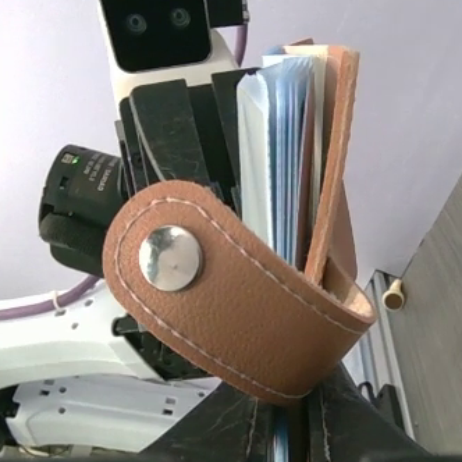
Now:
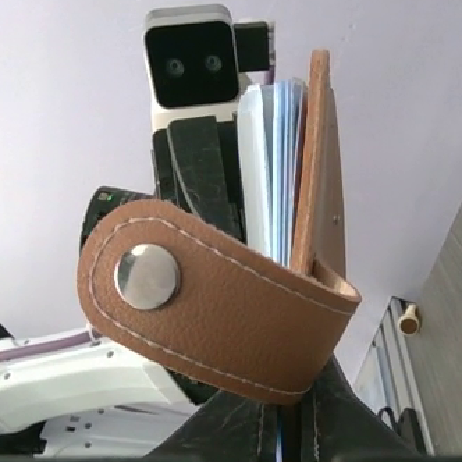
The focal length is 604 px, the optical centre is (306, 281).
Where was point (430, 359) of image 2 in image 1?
[414, 337]
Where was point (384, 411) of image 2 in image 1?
[363, 386]
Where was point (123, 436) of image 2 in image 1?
[98, 402]
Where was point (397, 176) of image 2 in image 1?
[393, 147]
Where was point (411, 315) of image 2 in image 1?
[396, 290]
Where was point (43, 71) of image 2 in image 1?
[27, 4]
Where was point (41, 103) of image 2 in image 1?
[23, 38]
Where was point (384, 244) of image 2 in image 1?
[373, 216]
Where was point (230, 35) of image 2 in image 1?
moved
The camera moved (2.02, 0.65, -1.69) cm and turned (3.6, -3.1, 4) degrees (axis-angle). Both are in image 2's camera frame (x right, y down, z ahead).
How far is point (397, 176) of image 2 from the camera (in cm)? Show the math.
In image 1: (393, 147)
Lens distortion: small
With the camera's turn undone = (393, 147) rotated by (-3.6, 3.1, -4) degrees = (417, 178)
Shift in x = 417 - 397 = 20 px
Pixels from centre = 417 - 306 = 111 px
Depth = (focal length · move right - pixels from centre · move ahead) / shift = (604 · 2.02 - 111 · (-1.69)) / 20 = (1220.08 - (-187.59)) / 20 = 1407.67 / 20 = 70.4 cm
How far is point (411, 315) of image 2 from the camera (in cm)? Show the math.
In image 1: (396, 290)
Lens distortion: small
With the camera's turn undone = (396, 290) rotated by (-3.6, 3.1, -4) degrees = (432, 321)
Shift in x = 432 - 411 = 21 px
Pixels from centre = 432 - 306 = 126 px
Depth = (focal length · move right - pixels from centre · move ahead) / shift = (604 · 2.02 - 126 · (-1.69)) / 21 = (1220.08 - (-212.94)) / 21 = 1433.02 / 21 = 68.2 cm
